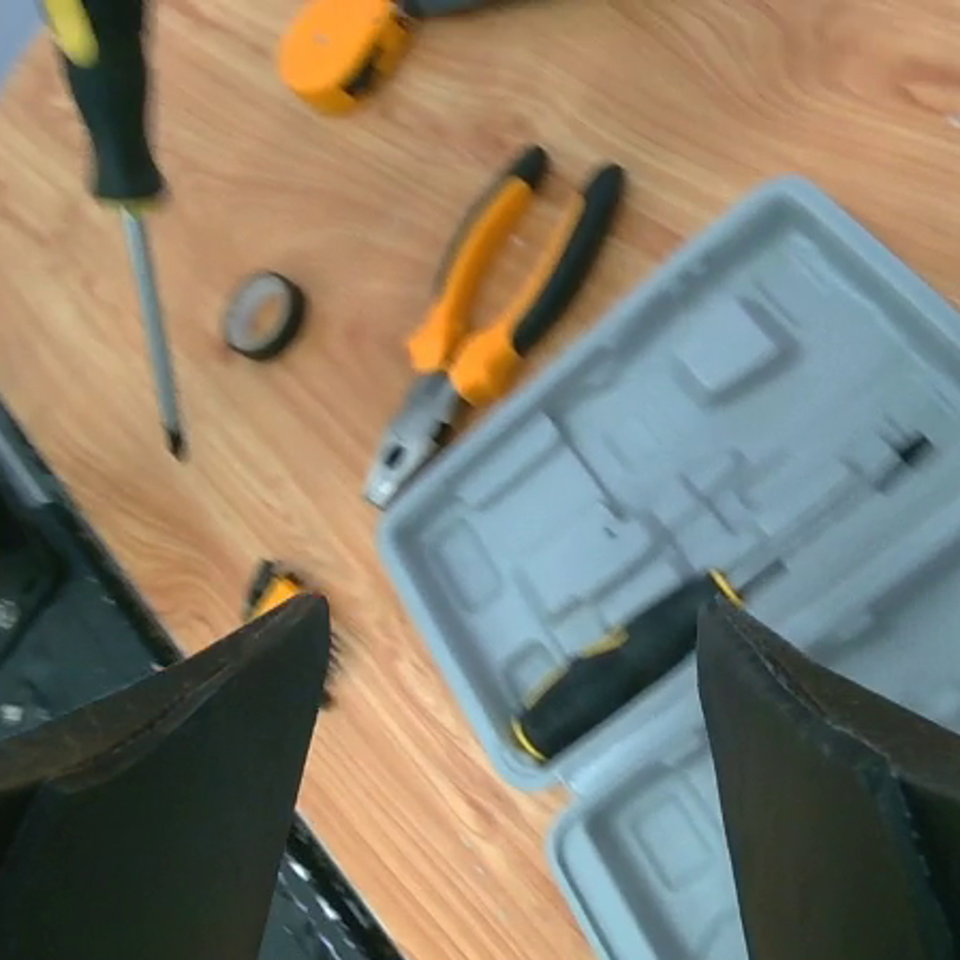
If you ran a tape measure from the lens to each object, which of the orange-and-black pliers @ (462, 368) or the black-and-yellow screwdriver @ (97, 33) would give the larger reading?
the orange-and-black pliers
Would a camera move just long enough to touch the orange-and-black pliers @ (462, 368) be too short to touch the black-and-yellow screwdriver @ (97, 33)?
no
Is the left half of the image free of the black-and-yellow screwdriver @ (97, 33)?
no
If the black-and-yellow screwdriver @ (97, 33) is dragged toward the orange-and-black pliers @ (462, 368), which side of the black-and-yellow screwdriver @ (97, 33) trails, right or left?
left
